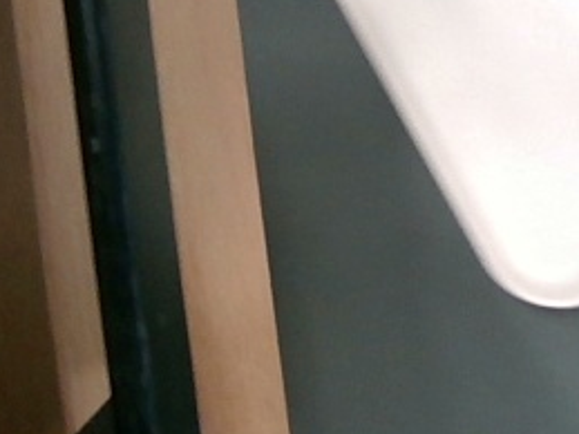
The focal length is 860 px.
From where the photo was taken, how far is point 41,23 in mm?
174

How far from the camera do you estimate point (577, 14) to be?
1.176 feet

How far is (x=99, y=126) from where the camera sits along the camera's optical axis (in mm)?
134

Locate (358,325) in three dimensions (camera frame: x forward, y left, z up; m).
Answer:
(0.434, -0.035, -0.053)

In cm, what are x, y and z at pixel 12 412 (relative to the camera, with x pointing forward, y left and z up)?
(16.3, 4.5, -3.2)

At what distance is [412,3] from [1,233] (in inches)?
10.62

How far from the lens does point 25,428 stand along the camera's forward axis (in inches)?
6.52

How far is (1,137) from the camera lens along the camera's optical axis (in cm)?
16.5

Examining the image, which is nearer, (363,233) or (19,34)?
(19,34)

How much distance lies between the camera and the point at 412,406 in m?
0.429

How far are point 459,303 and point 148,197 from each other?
29.2cm

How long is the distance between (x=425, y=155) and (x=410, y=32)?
58mm

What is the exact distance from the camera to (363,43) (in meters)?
0.406

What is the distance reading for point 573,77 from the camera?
364 millimetres

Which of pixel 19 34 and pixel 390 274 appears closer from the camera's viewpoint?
pixel 19 34

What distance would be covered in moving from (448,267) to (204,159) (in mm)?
219

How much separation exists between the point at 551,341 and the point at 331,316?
0.109 m

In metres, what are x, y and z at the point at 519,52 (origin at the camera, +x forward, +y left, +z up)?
(0.373, -0.103, 0.073)

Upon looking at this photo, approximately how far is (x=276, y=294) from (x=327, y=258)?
3.5 cm

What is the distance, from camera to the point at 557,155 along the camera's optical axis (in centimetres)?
37.4
